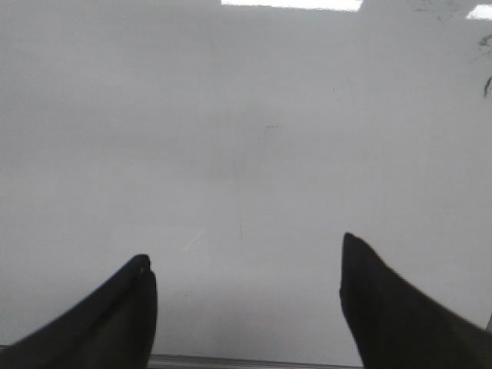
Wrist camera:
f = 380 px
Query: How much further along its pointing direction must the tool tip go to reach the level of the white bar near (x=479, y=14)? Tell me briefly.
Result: About 0.185 m.
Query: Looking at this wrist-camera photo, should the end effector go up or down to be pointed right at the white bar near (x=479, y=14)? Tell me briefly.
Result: Up in the wrist-cam view.
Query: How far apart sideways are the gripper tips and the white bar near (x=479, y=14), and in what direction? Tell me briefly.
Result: Just about 0.156 m right.
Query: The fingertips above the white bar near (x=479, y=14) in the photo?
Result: No.
